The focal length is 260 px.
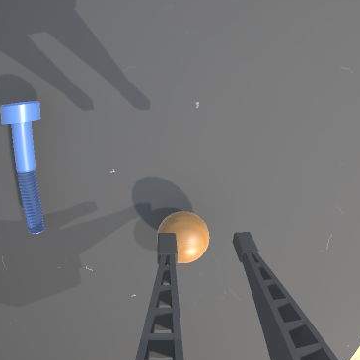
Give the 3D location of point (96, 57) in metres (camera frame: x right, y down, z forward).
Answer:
(-0.059, -0.088, 0.163)

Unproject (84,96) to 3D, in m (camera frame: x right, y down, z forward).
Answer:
(-0.069, -0.062, 0.171)

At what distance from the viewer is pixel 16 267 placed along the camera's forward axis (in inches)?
8.46

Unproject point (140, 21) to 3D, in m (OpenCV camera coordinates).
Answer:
(-0.027, -0.113, 0.157)

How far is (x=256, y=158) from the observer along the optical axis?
196 mm

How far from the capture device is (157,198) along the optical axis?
0.20m

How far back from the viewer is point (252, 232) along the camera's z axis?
0.713 feet

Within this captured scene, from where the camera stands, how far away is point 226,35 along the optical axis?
6.46 inches

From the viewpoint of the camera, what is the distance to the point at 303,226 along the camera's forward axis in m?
0.22

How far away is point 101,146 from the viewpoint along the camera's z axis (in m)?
0.18

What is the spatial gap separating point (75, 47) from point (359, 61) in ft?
0.78

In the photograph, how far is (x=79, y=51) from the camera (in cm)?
16.0

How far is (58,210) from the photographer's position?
7.80 inches
